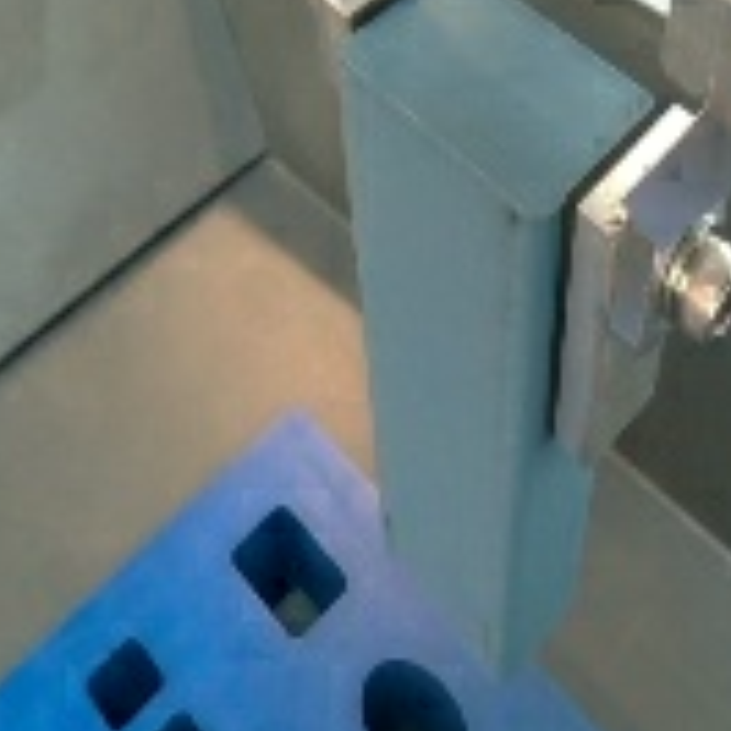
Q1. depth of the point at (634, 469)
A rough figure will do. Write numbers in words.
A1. Forty-one centimetres.

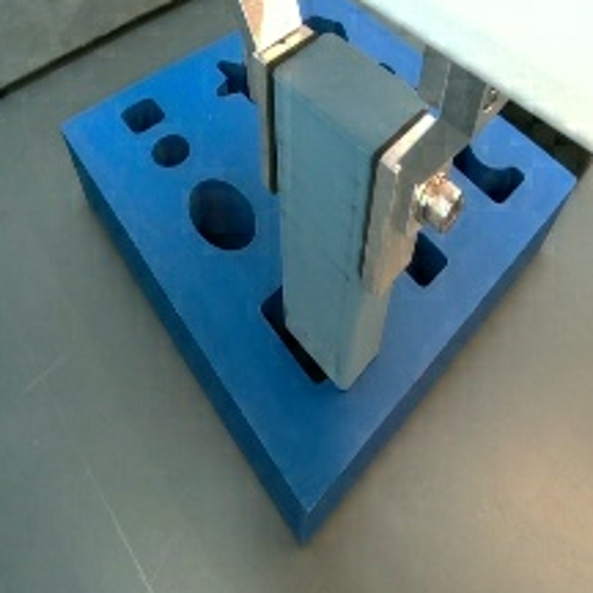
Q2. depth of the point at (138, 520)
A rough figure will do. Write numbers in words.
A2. Twenty-one centimetres.

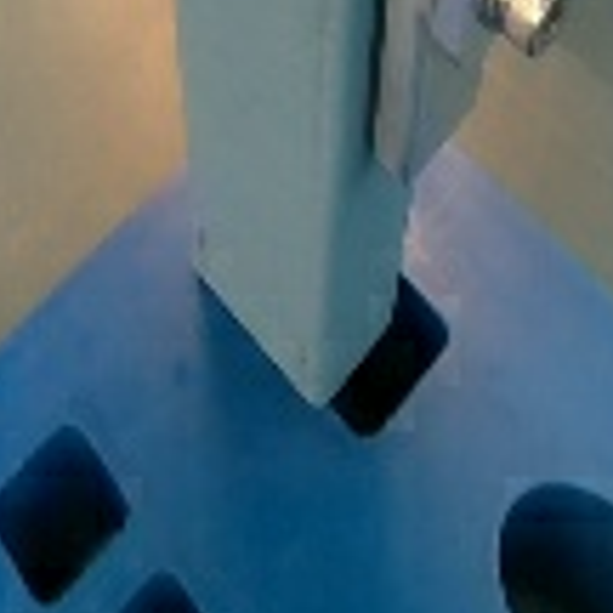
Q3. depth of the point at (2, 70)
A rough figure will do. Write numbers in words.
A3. Twenty-nine centimetres.

